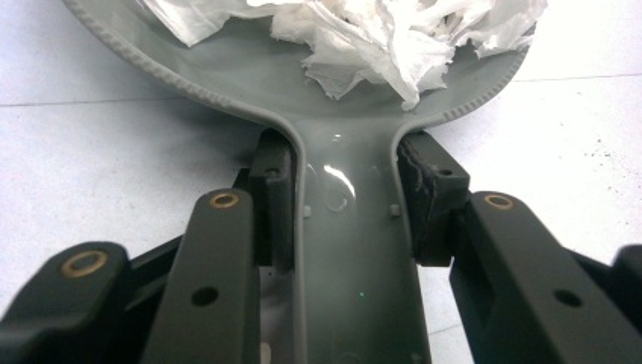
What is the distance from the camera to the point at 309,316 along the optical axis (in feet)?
0.247

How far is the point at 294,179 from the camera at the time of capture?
89 mm

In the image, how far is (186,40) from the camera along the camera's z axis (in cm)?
10.5

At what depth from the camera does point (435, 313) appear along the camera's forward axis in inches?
4.11

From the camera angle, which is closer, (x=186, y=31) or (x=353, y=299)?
(x=353, y=299)

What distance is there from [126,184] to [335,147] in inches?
2.43

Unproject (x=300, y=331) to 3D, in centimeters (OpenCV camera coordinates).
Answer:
(-0.4, 3.4, 7.3)

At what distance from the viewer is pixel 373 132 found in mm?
99

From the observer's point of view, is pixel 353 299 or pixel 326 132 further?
pixel 326 132

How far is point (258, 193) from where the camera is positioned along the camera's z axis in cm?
7.8

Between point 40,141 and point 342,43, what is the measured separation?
0.310ft

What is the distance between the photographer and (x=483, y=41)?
11.3cm

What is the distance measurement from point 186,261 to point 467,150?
0.368 ft

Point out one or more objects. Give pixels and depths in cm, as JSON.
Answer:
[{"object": "paper scraps", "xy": [379, 38], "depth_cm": 10.6}]

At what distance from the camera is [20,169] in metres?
0.089

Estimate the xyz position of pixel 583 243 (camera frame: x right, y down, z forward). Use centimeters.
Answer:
(10.5, 2.5, 12.9)
